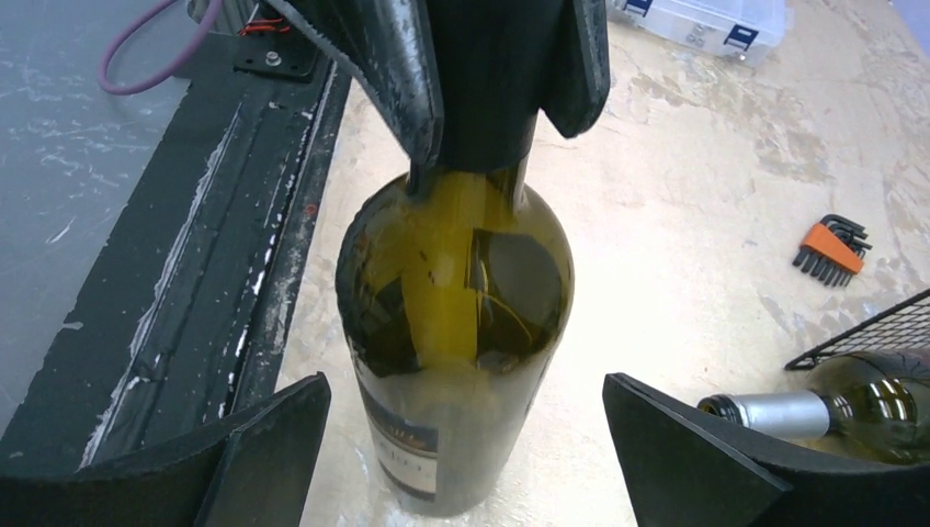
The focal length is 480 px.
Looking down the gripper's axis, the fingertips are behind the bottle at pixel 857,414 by 6.0 cm.
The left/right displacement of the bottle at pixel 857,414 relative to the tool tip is 22.8 cm right.
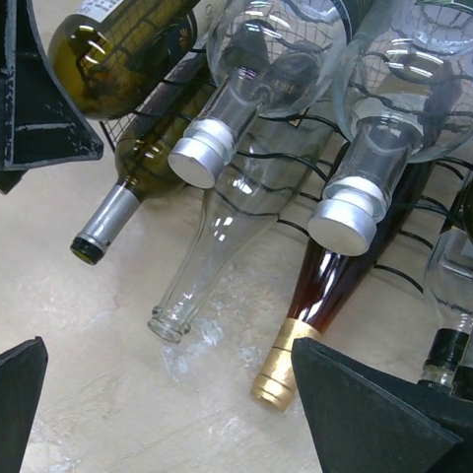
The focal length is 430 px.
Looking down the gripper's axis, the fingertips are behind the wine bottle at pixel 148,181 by 23.1 cm.
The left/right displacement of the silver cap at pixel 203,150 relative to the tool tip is 2.1 cm right.
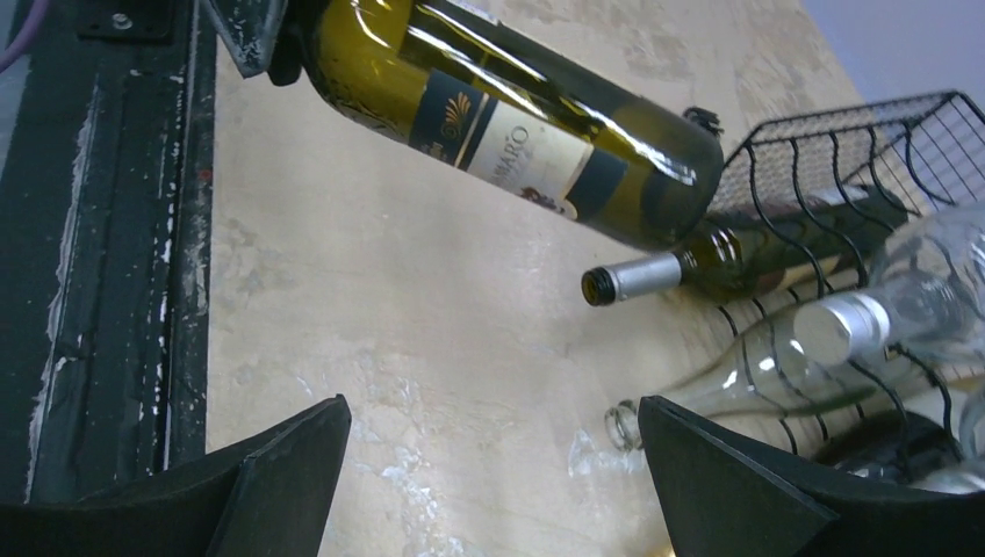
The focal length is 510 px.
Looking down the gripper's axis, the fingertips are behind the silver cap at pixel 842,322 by 8.2 cm.
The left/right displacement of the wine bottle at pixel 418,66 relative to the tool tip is 3.2 cm left.
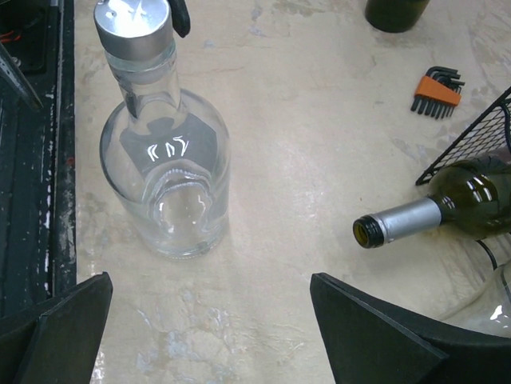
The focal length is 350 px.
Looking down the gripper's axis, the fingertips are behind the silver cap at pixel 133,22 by 7.1 cm.
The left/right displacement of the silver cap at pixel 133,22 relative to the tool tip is 3.1 cm left.
